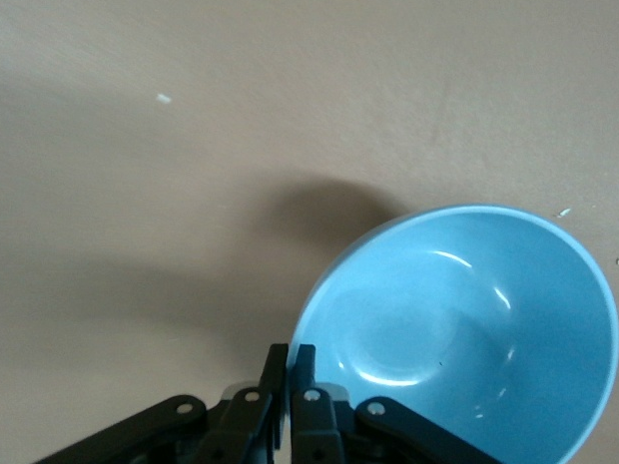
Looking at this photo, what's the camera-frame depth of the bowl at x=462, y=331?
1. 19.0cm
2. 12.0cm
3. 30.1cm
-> 1.
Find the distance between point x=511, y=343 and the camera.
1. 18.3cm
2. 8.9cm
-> 1.
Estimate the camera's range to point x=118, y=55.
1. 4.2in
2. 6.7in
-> 2.
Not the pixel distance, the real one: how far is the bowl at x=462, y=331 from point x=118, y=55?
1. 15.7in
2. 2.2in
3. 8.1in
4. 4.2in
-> 3.
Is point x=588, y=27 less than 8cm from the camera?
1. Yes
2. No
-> 2.
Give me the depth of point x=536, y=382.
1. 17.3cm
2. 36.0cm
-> 1.
